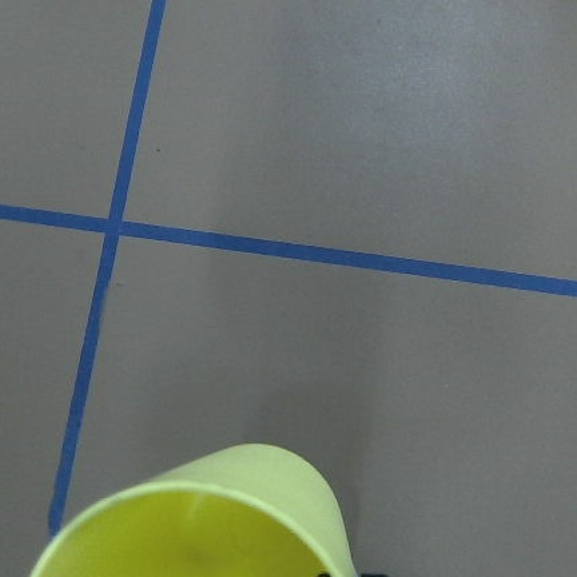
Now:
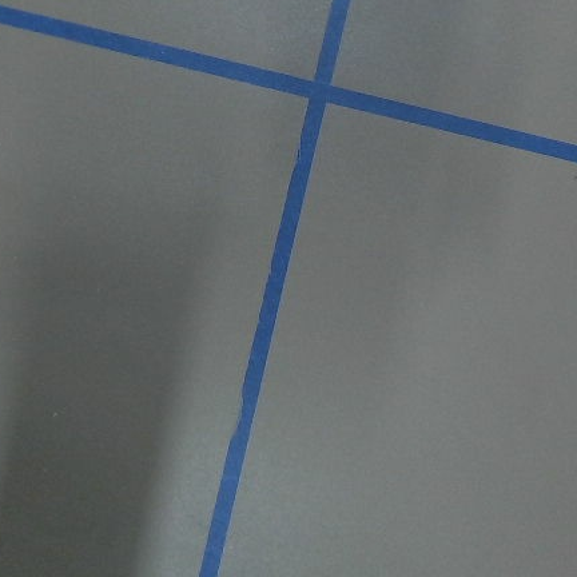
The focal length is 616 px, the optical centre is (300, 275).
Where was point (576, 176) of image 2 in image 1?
out of view
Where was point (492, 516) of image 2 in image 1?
out of view
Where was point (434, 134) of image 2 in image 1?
out of view
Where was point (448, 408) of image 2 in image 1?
out of view
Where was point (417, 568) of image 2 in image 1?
out of view
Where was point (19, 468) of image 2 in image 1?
out of view
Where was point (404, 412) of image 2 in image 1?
out of view
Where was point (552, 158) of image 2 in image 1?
out of view
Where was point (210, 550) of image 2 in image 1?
out of view
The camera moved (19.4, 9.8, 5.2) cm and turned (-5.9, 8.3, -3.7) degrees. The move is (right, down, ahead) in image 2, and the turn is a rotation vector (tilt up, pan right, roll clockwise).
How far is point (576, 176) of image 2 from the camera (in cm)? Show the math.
In image 1: out of view, so can't triangulate
Estimated depth: about 37.0 cm
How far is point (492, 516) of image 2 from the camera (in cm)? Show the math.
In image 1: out of view, so can't triangulate
Estimated depth: about 36.4 cm
